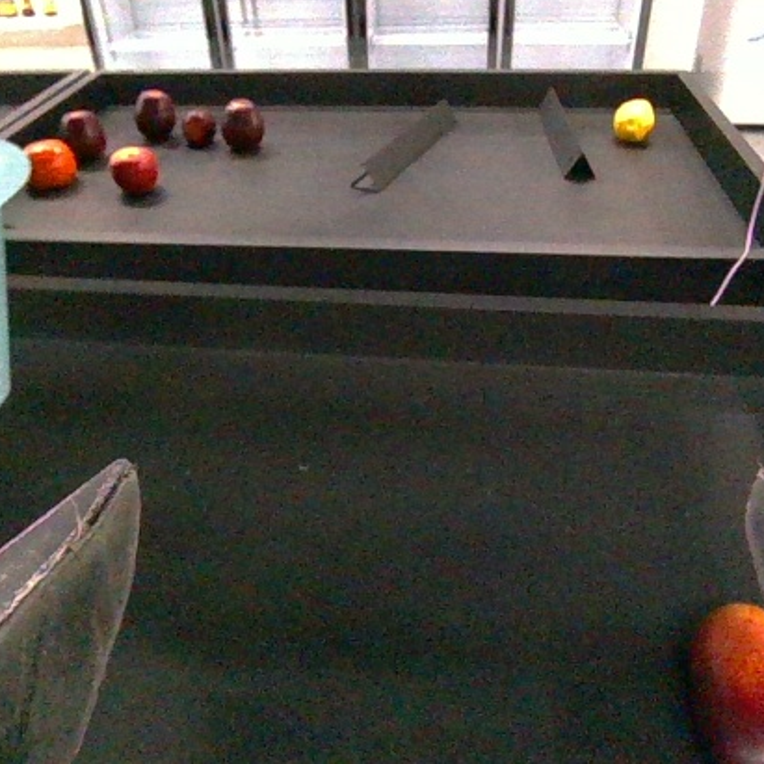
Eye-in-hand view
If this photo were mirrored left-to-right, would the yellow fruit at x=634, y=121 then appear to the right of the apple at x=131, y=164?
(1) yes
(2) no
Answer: 2
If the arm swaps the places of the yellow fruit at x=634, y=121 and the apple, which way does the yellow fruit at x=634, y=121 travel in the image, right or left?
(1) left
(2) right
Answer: 1
